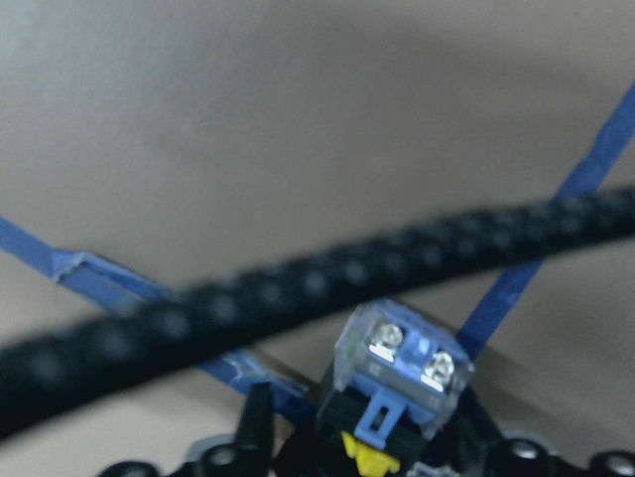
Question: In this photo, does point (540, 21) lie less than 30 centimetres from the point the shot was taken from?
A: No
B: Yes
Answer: B: Yes

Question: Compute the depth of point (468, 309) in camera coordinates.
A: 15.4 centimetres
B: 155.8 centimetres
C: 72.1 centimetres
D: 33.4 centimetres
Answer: A: 15.4 centimetres

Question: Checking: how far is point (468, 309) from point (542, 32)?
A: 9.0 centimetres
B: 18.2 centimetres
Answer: A: 9.0 centimetres

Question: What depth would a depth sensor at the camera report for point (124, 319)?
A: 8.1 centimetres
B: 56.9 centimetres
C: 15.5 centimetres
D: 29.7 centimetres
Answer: C: 15.5 centimetres

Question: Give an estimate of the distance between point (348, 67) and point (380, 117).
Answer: 1.9 centimetres.

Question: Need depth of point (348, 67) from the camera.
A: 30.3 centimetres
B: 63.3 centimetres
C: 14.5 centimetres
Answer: C: 14.5 centimetres

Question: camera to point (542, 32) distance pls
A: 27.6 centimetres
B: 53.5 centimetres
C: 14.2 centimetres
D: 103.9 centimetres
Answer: C: 14.2 centimetres

